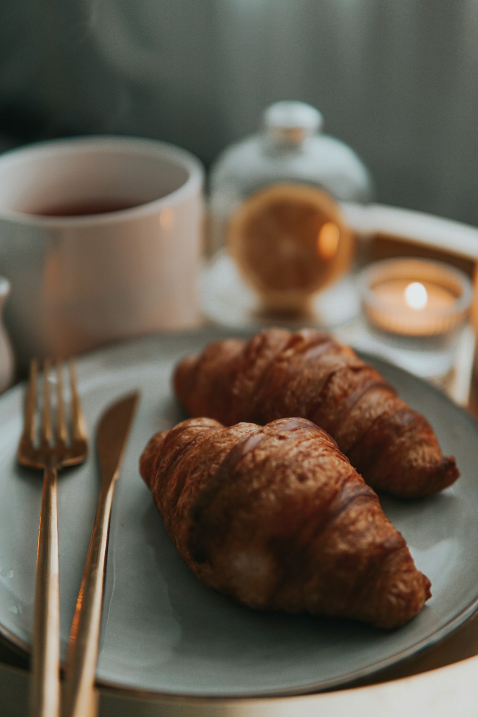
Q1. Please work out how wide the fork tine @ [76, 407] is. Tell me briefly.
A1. The fork tine @ [76, 407] is approximately 0.4cm in width.

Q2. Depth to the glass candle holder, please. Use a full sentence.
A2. From the look of it, the glass candle holder is 56.0cm from the camera.

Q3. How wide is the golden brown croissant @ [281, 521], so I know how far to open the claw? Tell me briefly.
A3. The breadth of the golden brown croissant @ [281, 521] is about 6.7cm.

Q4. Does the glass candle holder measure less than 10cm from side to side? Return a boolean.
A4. true

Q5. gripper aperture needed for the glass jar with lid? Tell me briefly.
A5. Edge to edge, the glass jar with lid spans 8.6cm.

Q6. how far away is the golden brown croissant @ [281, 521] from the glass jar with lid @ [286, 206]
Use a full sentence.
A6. Between the glass jar with lid @ [286, 206] and the golden brown croissant @ [281, 521], the distance is 23.4cm.

